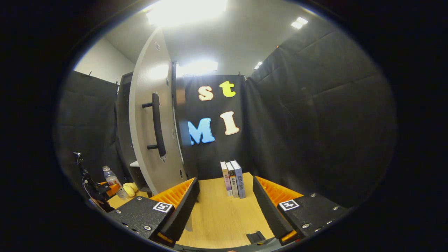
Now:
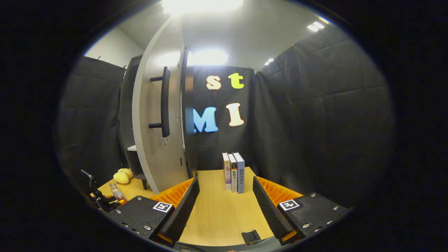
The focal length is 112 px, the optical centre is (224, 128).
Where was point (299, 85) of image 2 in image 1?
[288, 87]
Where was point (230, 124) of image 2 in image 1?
[226, 132]
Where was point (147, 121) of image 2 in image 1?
[145, 142]
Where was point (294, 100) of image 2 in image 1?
[285, 103]
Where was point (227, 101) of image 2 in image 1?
[221, 110]
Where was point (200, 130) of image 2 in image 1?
[197, 141]
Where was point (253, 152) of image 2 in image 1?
[252, 158]
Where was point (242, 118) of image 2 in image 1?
[237, 126]
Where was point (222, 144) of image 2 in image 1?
[220, 153]
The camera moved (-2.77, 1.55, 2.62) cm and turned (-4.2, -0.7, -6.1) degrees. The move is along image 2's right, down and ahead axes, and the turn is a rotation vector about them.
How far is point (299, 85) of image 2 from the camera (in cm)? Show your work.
Same point in image 1: (288, 87)
Lens distortion: too large to triangulate
Depth ≈ 62.6 cm
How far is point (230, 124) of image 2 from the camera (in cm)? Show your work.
Same point in image 1: (226, 132)
Lens distortion: small
With the camera's turn undone = (226, 132) rotated by (4.2, 0.7, 6.1) degrees = (227, 124)
Parallax in x = 227 − 230 = -3 px, too small to triangulate
Depth ≈ 116.8 cm
